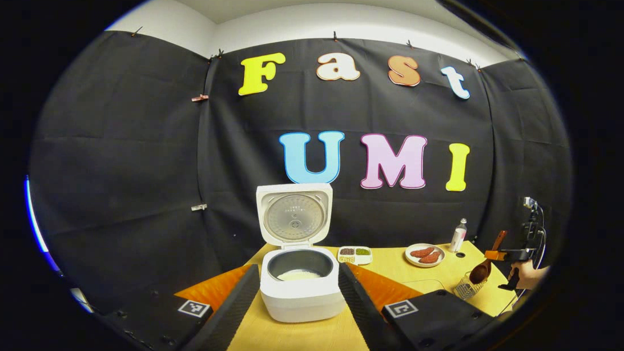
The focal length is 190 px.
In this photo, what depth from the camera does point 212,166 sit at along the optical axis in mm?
973

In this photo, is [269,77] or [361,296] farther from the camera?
[269,77]

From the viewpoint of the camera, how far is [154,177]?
63.5 centimetres

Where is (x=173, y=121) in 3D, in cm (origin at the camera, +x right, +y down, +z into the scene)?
(-74.1, -34.7, 74.5)

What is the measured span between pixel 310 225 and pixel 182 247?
2.465 ft

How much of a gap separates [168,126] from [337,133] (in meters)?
0.896

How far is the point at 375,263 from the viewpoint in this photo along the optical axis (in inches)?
27.22

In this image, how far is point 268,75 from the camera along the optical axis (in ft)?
2.988

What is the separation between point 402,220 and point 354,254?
0.320m

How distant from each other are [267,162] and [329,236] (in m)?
0.574

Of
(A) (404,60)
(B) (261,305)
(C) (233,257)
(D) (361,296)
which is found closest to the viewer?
(D) (361,296)

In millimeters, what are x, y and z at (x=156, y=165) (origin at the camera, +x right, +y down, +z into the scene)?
(-748, -65, 649)

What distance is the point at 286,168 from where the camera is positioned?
0.951 metres

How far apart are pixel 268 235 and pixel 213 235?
63.5cm

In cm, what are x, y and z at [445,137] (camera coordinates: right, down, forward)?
(70.3, -23.1, 75.5)

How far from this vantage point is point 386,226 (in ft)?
2.846

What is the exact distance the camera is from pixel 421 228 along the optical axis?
2.667ft

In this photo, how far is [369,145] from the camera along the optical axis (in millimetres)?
871

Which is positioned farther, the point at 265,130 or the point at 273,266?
the point at 265,130

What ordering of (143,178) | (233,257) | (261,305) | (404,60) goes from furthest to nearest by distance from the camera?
(233,257) → (404,60) → (143,178) → (261,305)

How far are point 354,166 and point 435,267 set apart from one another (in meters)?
0.691

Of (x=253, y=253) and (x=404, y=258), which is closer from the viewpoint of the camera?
(x=404, y=258)

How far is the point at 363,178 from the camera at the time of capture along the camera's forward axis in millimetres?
889
